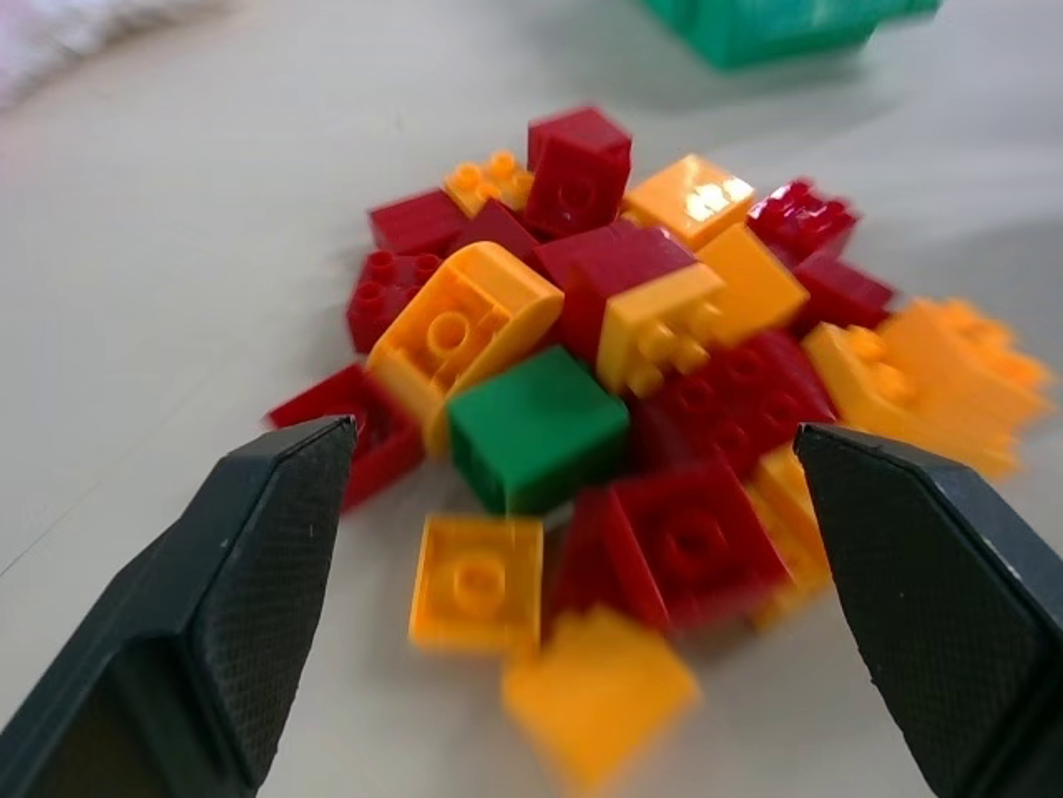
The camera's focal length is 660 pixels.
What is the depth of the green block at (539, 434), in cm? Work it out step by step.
Real size ≈ 4.5 cm
Opposite edges: (463, 473), (616, 396)
Size in pixels = sqrt((616 - 463)^2 + (473 - 396)^2) = 171 px
Depth = focal length * real size / size in pixels = 660 * 4.5 / 171 = 17.4 cm
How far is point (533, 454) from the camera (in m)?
0.155
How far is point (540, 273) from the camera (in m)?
0.181
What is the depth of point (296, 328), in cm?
21.4
